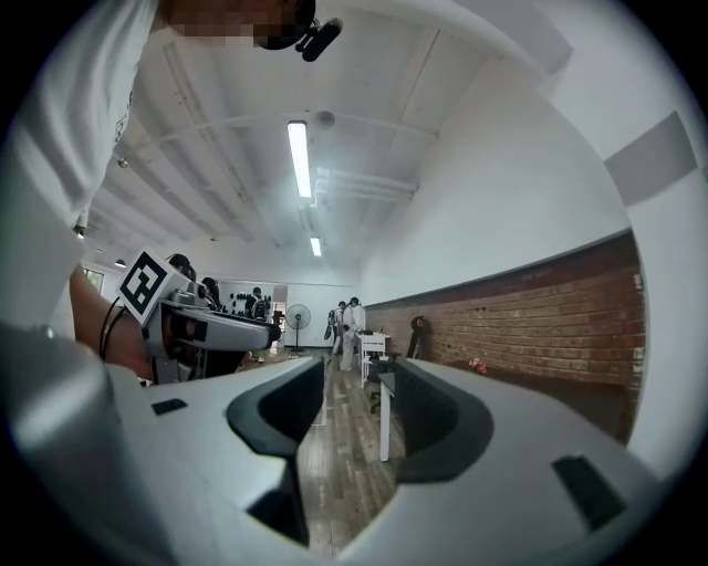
the spot at (284,197) distance from lens: 2.99 m.
the spot at (309,197) camera range: 2.33 m.
viewer distance to the spot at (471,328): 1.23 m.
